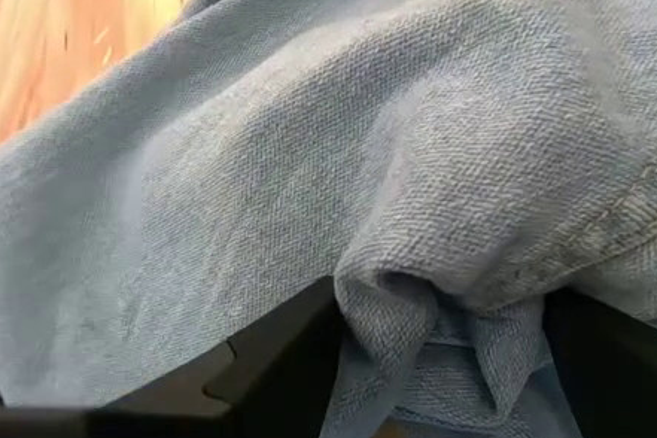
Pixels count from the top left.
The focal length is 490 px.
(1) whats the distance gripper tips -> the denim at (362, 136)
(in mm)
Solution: 43 mm
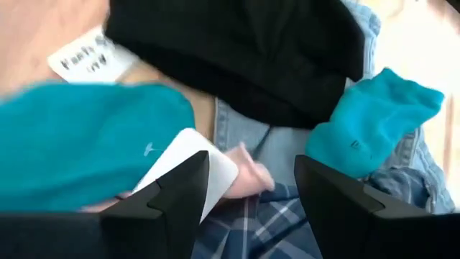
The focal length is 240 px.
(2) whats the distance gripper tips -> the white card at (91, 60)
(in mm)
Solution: 133 mm
